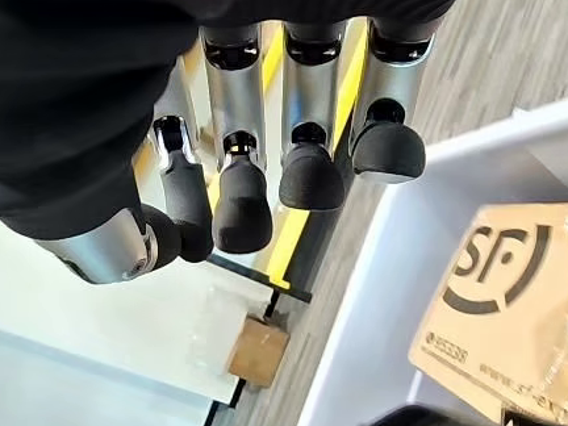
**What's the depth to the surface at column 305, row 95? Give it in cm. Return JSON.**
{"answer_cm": 13.8}

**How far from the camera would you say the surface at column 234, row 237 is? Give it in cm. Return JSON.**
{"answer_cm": 14.4}

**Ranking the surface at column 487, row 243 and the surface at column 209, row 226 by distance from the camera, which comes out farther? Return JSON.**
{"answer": "surface at column 487, row 243"}

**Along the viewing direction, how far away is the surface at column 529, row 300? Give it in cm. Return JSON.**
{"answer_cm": 22.0}

